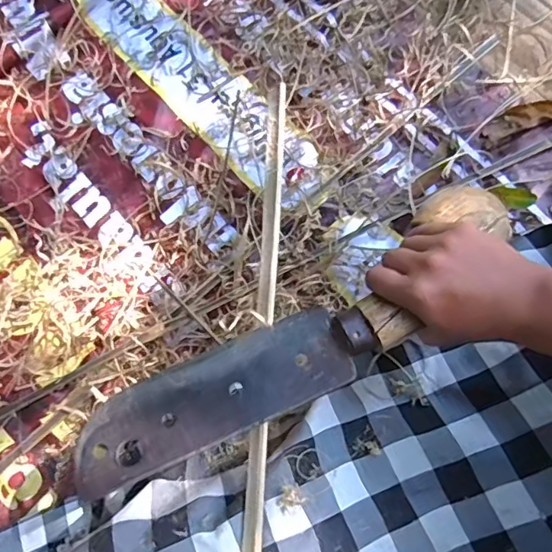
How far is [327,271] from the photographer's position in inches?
24.09

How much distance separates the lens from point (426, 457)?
1.426 feet

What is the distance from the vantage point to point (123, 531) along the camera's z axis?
0.39m

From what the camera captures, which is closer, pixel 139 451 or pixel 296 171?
pixel 139 451

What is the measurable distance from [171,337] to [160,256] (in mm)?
99

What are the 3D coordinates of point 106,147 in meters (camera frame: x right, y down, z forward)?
(-0.221, -0.167, 0.689)

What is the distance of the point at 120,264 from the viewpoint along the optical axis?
64.5 centimetres

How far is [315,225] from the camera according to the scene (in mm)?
616

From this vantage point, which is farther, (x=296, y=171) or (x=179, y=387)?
(x=296, y=171)

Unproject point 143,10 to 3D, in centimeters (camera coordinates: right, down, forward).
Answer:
(-18.6, -37.4, 74.5)

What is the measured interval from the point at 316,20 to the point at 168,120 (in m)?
0.24

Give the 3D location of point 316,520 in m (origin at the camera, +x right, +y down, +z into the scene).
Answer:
(0.030, 0.180, 0.391)

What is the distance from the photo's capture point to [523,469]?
0.42 m

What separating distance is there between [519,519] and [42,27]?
0.77 m

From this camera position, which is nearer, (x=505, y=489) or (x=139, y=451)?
(x=139, y=451)

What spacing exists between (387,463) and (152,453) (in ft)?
0.62

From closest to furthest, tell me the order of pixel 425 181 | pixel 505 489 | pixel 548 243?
pixel 505 489, pixel 548 243, pixel 425 181

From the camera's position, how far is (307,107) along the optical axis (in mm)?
666

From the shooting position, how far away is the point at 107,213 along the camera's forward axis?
2.223 feet

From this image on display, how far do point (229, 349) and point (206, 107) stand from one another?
0.40m

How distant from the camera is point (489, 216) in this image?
1.350 feet

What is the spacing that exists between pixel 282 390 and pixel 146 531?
0.14 m

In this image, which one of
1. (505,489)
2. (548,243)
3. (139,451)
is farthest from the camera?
(548,243)
